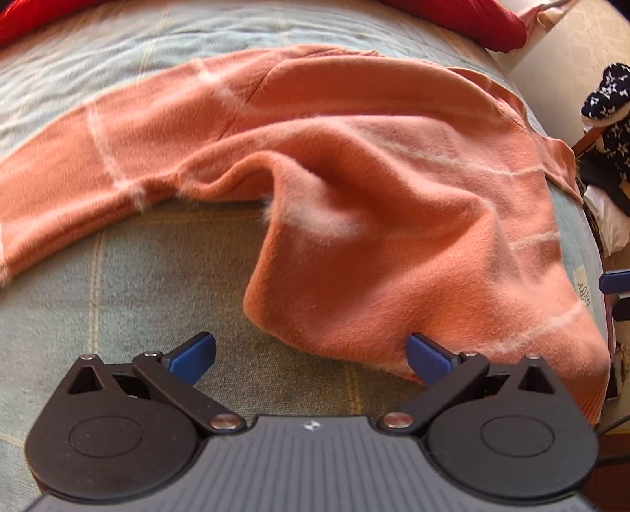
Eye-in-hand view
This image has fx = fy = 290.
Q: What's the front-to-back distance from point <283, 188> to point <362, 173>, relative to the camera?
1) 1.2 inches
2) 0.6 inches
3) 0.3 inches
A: 1) 1.2 inches
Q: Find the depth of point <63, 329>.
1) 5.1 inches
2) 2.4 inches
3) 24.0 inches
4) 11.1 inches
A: 1) 5.1 inches
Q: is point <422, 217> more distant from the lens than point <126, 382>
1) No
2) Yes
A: 2) Yes
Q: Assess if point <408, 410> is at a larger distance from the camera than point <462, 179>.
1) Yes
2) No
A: 2) No
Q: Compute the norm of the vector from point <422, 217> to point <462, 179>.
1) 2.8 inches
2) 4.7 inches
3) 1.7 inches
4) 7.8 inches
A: 2) 4.7 inches
